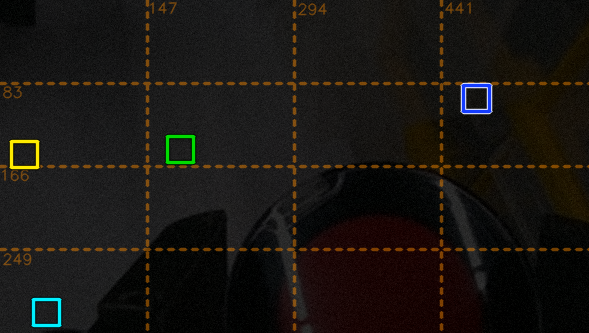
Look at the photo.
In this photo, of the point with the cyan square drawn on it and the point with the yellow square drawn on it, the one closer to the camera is the point with the cyan square drawn on it.
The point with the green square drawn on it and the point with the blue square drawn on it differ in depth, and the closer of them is the point with the blue square drawn on it.
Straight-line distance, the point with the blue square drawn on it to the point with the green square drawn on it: 0.203 metres.
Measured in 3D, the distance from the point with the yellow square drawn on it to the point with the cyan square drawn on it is 0.108 metres.
